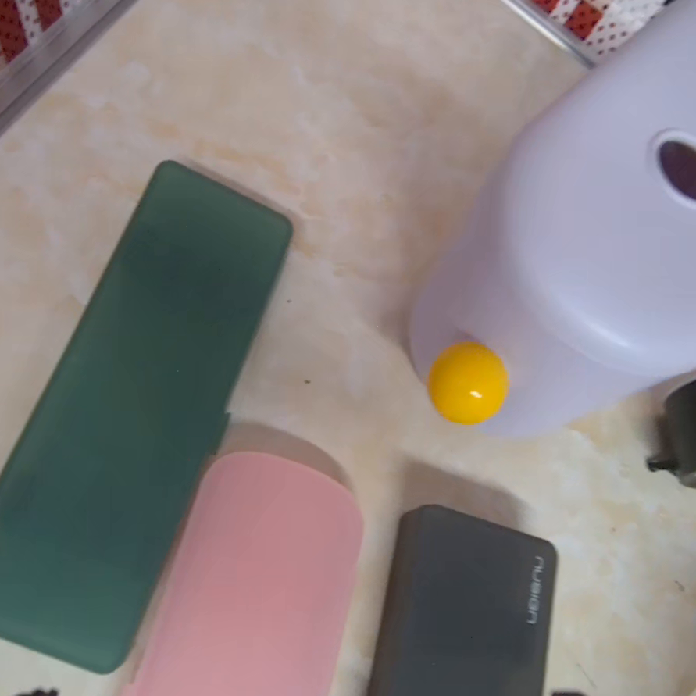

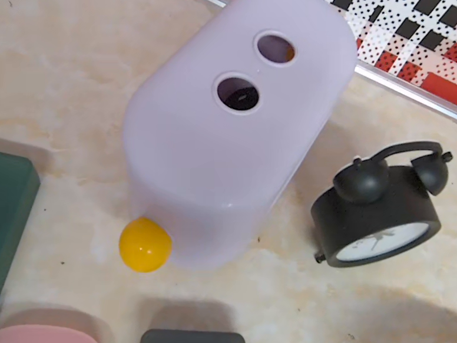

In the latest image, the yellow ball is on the left.
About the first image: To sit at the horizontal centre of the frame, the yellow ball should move left.
